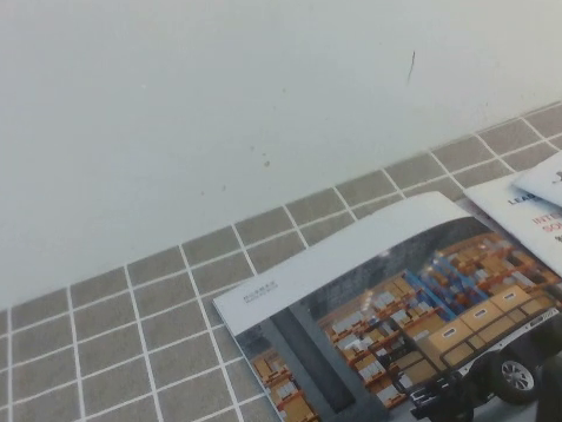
the spot at pixel <432, 244> camera depth: 545 mm
the spot at pixel <218, 88> camera distance: 564 mm
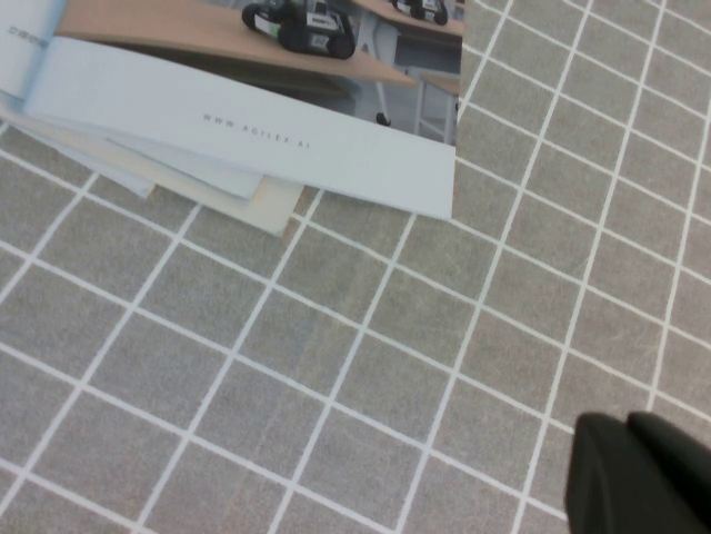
the spot at pixel <153, 186> camera depth: 324 mm
the spot at pixel <81, 89> camera distance: 324 mm
